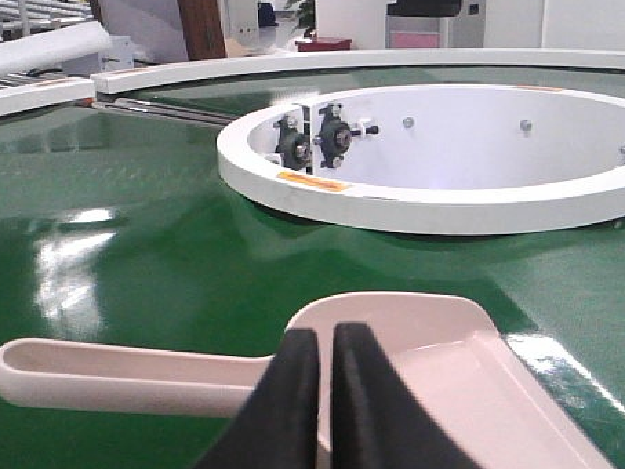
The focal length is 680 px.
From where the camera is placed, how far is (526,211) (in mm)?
620

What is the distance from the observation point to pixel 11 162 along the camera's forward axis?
0.928m

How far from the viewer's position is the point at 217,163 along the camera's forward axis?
2.890 ft

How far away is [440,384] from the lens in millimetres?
418

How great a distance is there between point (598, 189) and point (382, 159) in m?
0.555

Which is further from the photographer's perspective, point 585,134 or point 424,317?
point 585,134

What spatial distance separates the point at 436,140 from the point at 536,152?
6.53 inches

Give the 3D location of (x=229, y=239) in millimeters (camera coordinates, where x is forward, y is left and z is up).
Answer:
(647, 79, -4)

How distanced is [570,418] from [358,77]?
4.051 feet

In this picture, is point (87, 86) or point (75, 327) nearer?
point (75, 327)

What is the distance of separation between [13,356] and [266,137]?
0.692 metres

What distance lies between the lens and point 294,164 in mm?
1007

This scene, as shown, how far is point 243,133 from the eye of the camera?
0.882 metres

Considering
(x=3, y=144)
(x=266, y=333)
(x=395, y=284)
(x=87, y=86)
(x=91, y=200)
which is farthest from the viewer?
(x=87, y=86)

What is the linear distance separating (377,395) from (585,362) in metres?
0.388

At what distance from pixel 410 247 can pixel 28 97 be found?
0.906m

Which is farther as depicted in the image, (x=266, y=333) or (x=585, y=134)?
(x=585, y=134)

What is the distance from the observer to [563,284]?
1.763 feet

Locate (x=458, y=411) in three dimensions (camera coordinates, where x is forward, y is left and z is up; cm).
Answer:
(39.5, -8.3, -10.1)

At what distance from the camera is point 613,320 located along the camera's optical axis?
1.595 ft

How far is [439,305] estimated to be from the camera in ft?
1.451

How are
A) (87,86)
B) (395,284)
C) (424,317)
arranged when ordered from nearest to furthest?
(424,317) → (395,284) → (87,86)

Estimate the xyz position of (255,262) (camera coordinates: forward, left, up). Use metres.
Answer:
(0.599, 0.050, -0.025)
